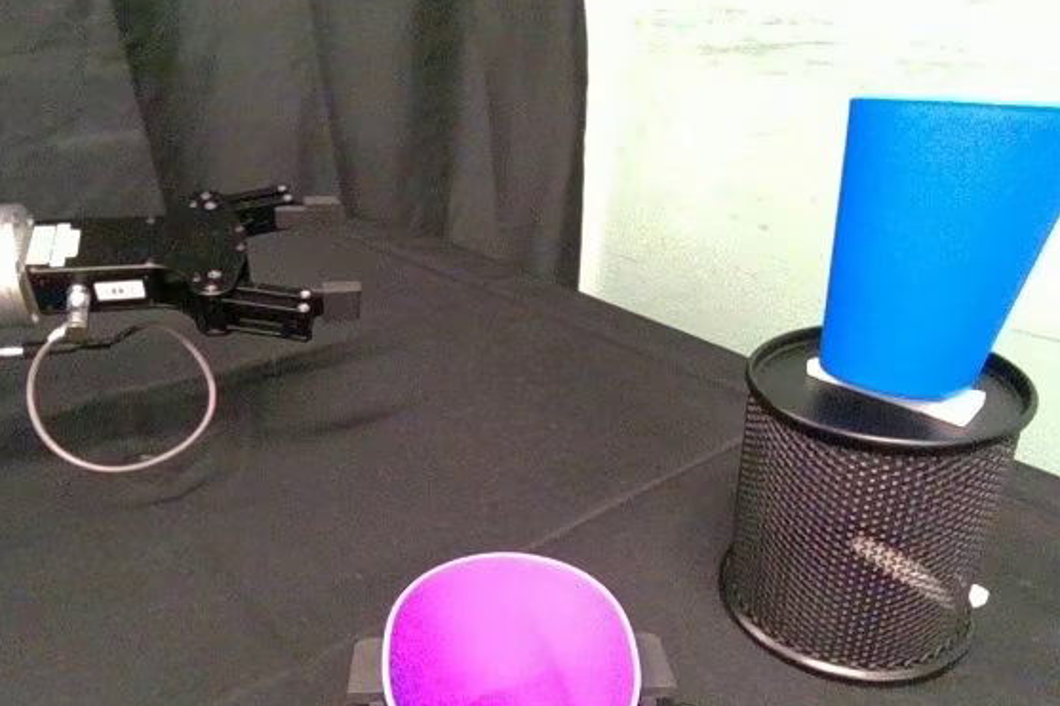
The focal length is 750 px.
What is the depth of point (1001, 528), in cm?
32.5
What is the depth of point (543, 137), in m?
0.894
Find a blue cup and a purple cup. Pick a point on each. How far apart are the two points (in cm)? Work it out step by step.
Blue cup: at (950, 202), depth ≈ 18.5 cm
Purple cup: at (510, 657), depth ≈ 17.2 cm
Gap across the image ≈ 15.5 cm
Depth gap = 18.5 - 17.2 = 1.3 cm
Distance = sqrt(gap across the image^2 + depth gap^2) = sqrt(15.5^2 + 1.3^2) = 15.6 cm
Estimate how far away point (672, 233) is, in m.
0.890
